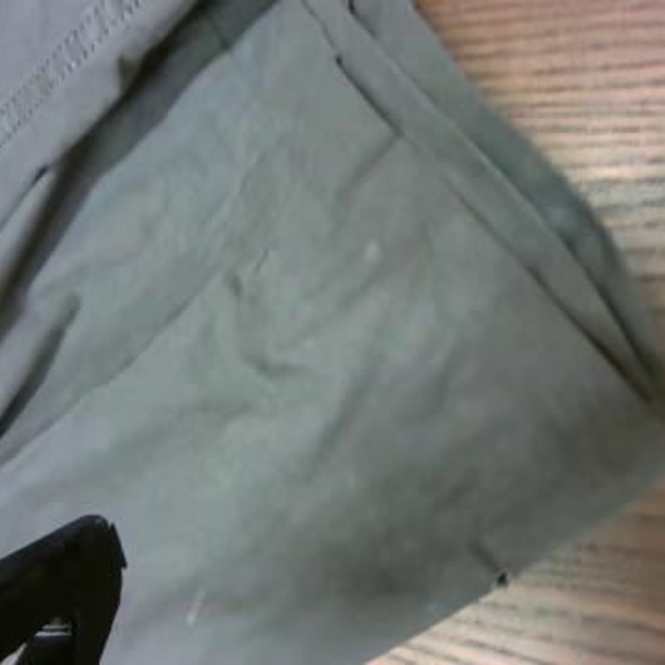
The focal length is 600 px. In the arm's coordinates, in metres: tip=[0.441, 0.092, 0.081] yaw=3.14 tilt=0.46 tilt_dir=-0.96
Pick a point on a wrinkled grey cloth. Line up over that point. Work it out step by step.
Wrinkled grey cloth: pixel (229, 311)
Where the gripper would land: (479, 431)
Gap right in the picture ~ -0.083 m
Gap up in the picture ~ 0.034 m
Picture right, in the arm's axes = (cos(yaw), sin(yaw)) = (cos(3.14), sin(3.14)) = (-1.000, 0.002)
Picture up, in the arm's axes = (-sin(yaw), cos(yaw)) = (-0.002, -1.000)
Move = gap right * picture right + gap up * picture up = -0.083 * (-1.000, 0.002) + 0.034 * (-0.002, -1.000) = (0.083, -0.034) m
Goal = tip + move = (0.441, 0.092) + (0.083, -0.034) = (0.524, 0.058) m
Distance to move = sqrt(0.083**2 + (-0.034)**2) = 0.090 m
Lined up already (within 0.02 m)? 0.090 >= 0.02, so no
